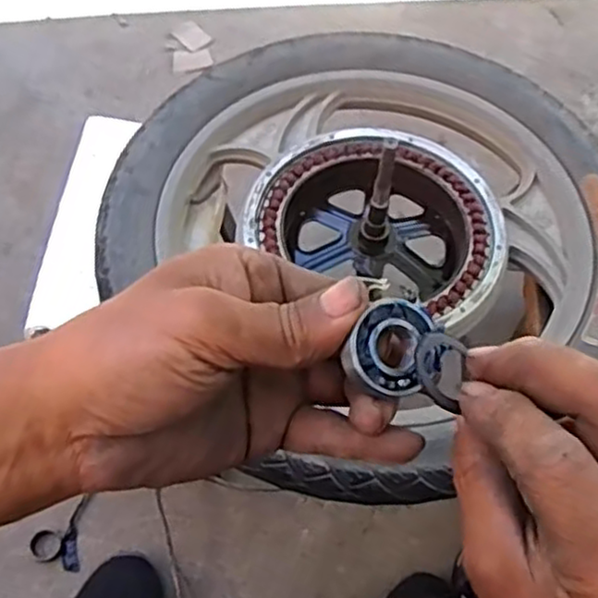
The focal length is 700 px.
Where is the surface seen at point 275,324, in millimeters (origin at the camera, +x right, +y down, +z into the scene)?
(-8, 9, 230)

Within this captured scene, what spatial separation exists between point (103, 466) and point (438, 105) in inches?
21.05

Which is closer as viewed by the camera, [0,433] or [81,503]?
[0,433]

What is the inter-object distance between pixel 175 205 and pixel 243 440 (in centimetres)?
36.8

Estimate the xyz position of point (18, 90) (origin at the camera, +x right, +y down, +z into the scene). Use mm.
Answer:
(-405, -294, 1062)

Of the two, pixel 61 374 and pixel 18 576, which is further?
pixel 18 576

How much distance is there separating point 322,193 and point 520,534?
0.459 metres

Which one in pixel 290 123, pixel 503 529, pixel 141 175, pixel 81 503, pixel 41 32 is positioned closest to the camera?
pixel 503 529

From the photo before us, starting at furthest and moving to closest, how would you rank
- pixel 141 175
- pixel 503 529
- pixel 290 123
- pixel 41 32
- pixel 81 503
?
pixel 41 32
pixel 81 503
pixel 290 123
pixel 141 175
pixel 503 529

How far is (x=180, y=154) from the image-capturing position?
0.612 m

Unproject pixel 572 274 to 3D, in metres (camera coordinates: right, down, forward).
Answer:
(0.228, -0.018, 0.584)

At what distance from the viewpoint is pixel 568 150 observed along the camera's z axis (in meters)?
0.635

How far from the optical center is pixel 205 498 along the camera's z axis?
75.6 cm

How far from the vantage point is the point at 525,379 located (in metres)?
0.223

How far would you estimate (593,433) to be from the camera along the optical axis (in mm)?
207

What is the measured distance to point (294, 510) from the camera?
0.759 metres

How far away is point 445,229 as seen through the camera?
0.627 m

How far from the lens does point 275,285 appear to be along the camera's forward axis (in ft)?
0.854

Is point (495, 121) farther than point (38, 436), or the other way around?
point (495, 121)

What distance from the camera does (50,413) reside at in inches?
8.70

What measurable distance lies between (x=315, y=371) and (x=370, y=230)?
324mm

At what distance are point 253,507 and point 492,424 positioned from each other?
589mm

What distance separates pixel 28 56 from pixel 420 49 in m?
0.663
